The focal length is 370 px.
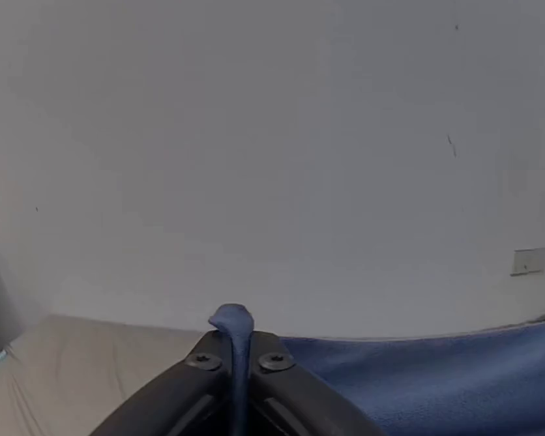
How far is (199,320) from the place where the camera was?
1198 mm

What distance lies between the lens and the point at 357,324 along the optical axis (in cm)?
121.3

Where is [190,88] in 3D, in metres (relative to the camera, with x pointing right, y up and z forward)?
(-0.249, 0.389, 1.056)

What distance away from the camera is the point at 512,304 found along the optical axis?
122.3 cm

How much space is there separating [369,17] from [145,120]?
0.777 m

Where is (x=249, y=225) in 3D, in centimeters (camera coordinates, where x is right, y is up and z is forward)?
(-7.1, -2.5, 114.1)

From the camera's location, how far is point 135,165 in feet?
3.599

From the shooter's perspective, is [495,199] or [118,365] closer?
[118,365]

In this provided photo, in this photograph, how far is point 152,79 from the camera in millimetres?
1047

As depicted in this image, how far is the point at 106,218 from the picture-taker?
1.128 meters

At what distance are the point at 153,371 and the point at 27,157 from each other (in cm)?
82.4

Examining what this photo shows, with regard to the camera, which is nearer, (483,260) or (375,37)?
(375,37)

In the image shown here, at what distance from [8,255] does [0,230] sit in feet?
0.319

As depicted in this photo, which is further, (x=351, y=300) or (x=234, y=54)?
(x=351, y=300)

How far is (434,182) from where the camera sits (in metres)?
1.127

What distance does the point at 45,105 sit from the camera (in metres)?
1.050

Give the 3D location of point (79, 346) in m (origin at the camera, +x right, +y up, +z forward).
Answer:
(-0.597, -0.422, 1.032)

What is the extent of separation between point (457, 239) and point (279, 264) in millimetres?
605

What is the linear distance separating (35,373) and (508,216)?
157.9cm

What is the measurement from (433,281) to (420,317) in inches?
5.41

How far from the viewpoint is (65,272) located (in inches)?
45.79
